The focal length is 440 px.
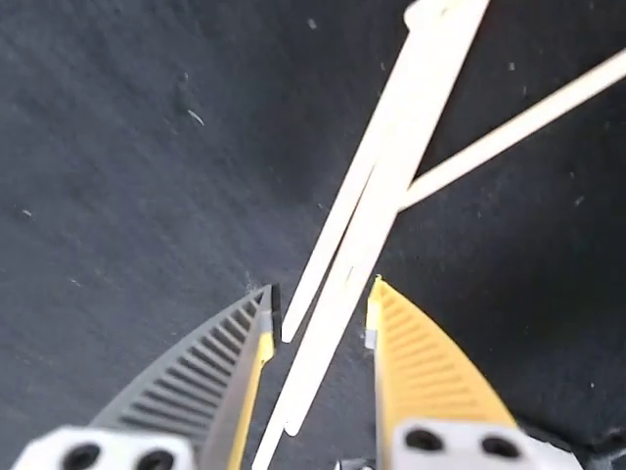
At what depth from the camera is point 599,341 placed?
16.5cm

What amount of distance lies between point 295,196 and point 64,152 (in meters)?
0.07

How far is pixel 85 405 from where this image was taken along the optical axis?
0.18 metres

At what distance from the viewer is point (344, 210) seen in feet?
0.48

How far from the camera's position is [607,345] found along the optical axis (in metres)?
0.17

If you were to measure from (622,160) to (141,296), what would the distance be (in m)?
0.16

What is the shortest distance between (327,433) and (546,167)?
5.19 inches

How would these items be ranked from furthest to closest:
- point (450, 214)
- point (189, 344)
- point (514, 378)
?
point (514, 378), point (450, 214), point (189, 344)

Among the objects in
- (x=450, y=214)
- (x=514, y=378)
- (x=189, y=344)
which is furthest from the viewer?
(x=514, y=378)

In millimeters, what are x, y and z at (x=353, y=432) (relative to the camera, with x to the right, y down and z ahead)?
(21, 84, 186)

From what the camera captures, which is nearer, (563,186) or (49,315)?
(563,186)

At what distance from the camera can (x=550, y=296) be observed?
0.517 ft

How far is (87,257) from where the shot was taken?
0.15 m

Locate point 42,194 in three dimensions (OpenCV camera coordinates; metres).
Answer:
(-0.084, -0.011, 0.144)

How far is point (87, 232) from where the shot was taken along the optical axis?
150mm

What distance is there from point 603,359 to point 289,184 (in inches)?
5.41

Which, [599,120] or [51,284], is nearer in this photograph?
[599,120]

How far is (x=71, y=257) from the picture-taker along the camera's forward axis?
0.15m

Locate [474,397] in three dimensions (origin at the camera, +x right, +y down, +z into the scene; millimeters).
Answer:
(32, 31, 83)

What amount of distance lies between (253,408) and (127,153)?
111 mm

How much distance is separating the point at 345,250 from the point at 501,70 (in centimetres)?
7.1

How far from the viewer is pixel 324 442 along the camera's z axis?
0.19 metres
